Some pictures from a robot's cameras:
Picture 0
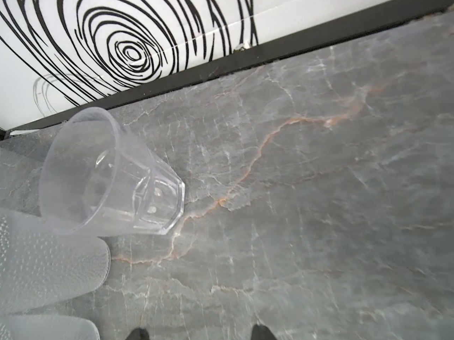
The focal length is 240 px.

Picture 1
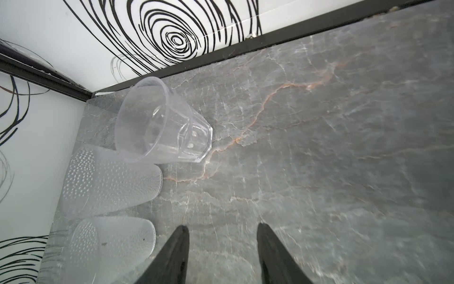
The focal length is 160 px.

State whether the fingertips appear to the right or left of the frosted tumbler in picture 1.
right

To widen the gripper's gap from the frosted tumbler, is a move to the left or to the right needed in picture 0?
right

